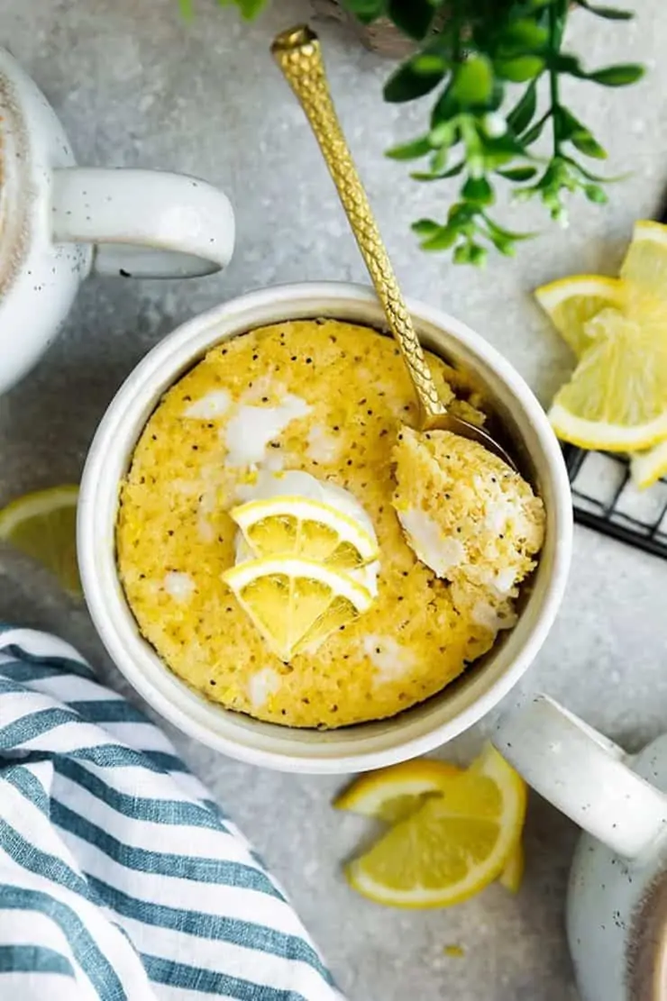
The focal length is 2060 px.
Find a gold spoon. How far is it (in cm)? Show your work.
Pixel: (364, 226)
Edges: (283, 31), (512, 467)
Size in the image = sqrt((512 - 283)**2 + (467 - 31)**2) = 492 px
Actual size ~ 9.6 cm
Distance = focal length * actual size / size in the image = 2060 * 9.6 / 492 = 40.2 cm
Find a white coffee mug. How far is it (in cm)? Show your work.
Pixel: (362, 735)
Edges: (110, 411), (526, 667)
Size in the image = sqrt((526 - 110)**2 + (667 - 411)**2) = 488 px
Actual size ~ 10.2 cm
Distance = focal length * actual size / size in the image = 2060 * 10.2 / 488 = 43.1 cm
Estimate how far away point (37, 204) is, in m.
0.407
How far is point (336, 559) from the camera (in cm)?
42.1
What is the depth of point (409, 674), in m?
0.438
